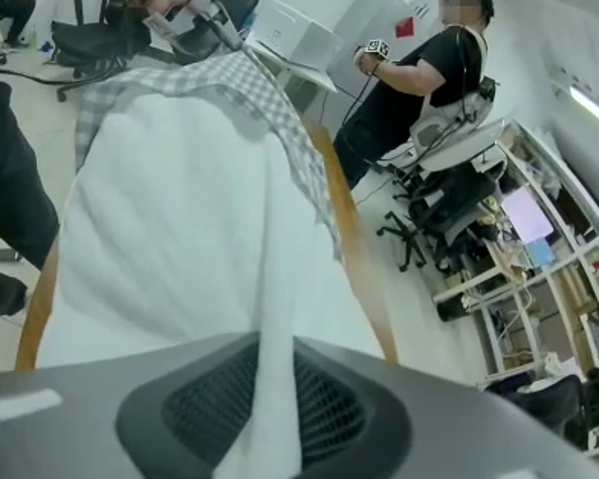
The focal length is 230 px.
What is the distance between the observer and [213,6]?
0.228m

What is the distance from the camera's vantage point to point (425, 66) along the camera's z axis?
65.6cm

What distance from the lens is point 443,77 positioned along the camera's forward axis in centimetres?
65.9

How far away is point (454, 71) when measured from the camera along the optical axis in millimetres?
644

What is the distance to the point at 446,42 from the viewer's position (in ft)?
1.986

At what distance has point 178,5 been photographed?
20.3cm

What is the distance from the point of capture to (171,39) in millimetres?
243

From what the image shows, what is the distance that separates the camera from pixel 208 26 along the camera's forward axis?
0.816 feet

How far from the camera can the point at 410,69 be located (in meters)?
0.676
